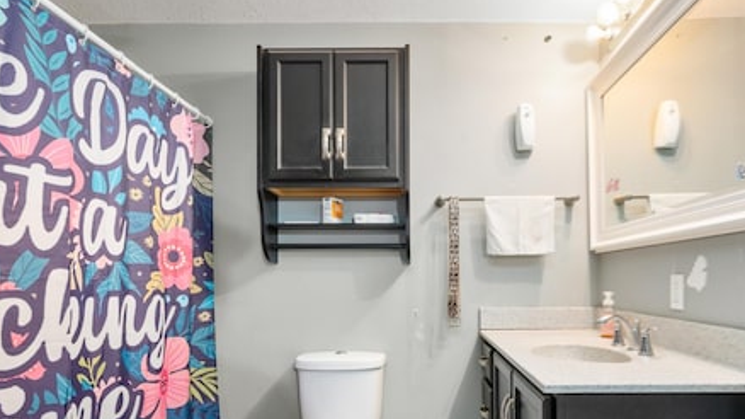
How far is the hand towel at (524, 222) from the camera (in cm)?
187.1
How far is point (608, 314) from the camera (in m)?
1.74
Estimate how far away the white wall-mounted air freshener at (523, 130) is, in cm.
190.4
